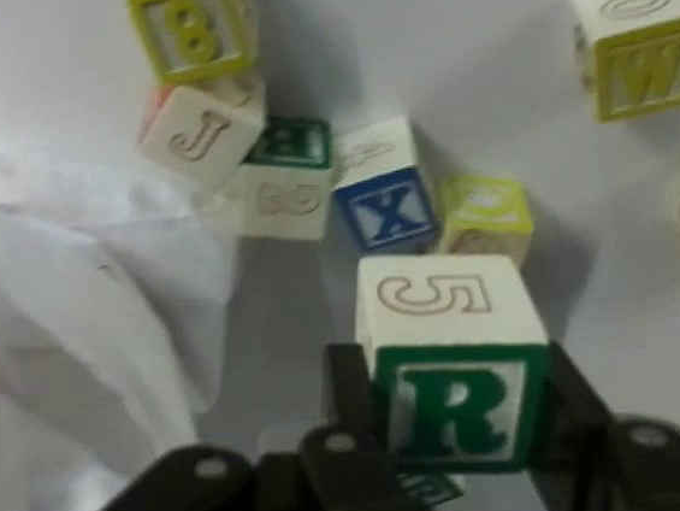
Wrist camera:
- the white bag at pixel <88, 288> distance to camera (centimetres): 23.9
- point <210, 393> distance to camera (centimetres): 34.1
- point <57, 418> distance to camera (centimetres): 28.8
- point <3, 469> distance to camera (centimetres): 28.5
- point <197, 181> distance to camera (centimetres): 28.6
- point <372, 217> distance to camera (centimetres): 29.8
